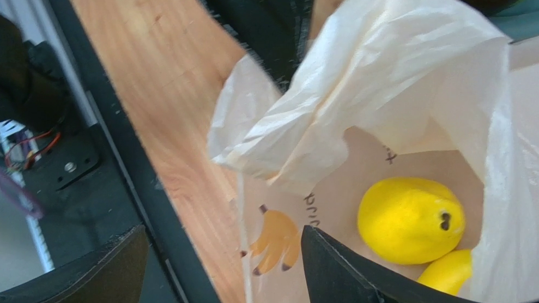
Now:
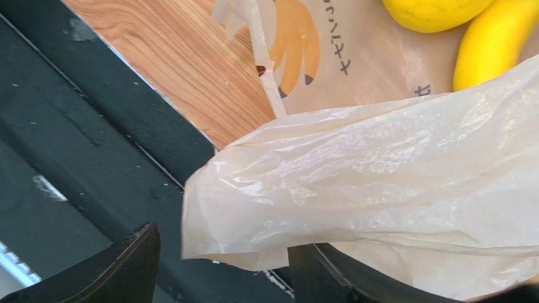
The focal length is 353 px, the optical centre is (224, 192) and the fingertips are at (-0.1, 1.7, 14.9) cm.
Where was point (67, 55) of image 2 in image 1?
[148, 197]
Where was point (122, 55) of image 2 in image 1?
[177, 209]
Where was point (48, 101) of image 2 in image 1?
[124, 224]
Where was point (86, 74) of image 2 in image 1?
[155, 212]
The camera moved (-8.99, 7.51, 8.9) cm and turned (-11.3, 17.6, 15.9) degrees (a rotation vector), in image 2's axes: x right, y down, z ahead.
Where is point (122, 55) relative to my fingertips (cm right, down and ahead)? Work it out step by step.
Same point in image 1: (177, 209)
Lens distortion: small
Corrected for the turn = (177, 209) rotated by (11.3, -17.6, -15.9) degrees = (56, 167)
Parallax in y = 167 − 55 = 112 px
Pixels from centre = 167 − 192 = -25 px
Depth = (focal length × move down − pixels from centre × move ahead) ÷ parallax = (353 × 7.51 − (-25) × 8.9) ÷ 112 = (2651.03 − (-222.5)) ÷ 112 = 2873.53 ÷ 112 = 25.7 cm
Right of the camera = (x − centre x) × depth ÷ focal length = (122 − 224) × 25.7 ÷ 353 = -7.4 cm
Down from the camera = (y − centre y) × depth ÷ focal length = (55 − 192) × 25.7 ÷ 353 = -10.0 cm
Offset = (right, down, depth) − fingertips = (-7.4, -10.0, 25.7) − (-0.1, 1.7, 14.9) = (-7.3, -11.7, 10.8) cm
Between the fingers? no
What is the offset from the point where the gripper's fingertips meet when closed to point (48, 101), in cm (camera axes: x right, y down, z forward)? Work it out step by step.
Same point in image 1: (124, 224)
Lens distortion: small
Corrected for the turn = (124, 224) rotated by (11.3, -17.6, -15.9) degrees = (-1, 201)
Parallax in y = 201 − 101 = 100 px
Pixels from centre = 201 − 192 = 9 px
Depth = (focal length × move down − pixels from centre × move ahead) ÷ parallax = (353 × 7.51 − 9 × 8.9) ÷ 100 = (2651.03 − 80.1) ÷ 100 = 2570.93 ÷ 100 = 25.7 cm
Right of the camera = (x − centre x) × depth ÷ focal length = (48 − 224) × 25.7 ÷ 353 = -12.8 cm
Down from the camera = (y − centre y) × depth ÷ focal length = (101 − 192) × 25.7 ÷ 353 = -6.6 cm
Offset = (right, down, depth) − fingertips = (-12.8, -6.6, 25.7) − (-0.1, 1.7, 14.9) = (-12.7, -8.3, 10.8) cm
Between the fingers? no
